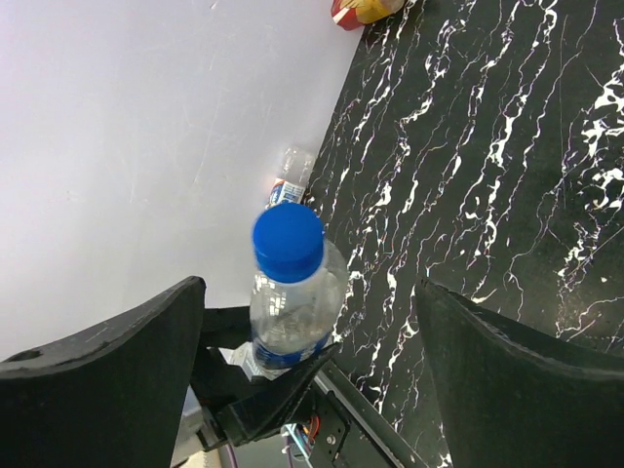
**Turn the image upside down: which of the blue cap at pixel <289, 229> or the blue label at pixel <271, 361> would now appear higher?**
The blue label.

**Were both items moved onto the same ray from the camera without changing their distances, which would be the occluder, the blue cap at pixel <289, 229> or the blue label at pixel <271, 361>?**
The blue cap.

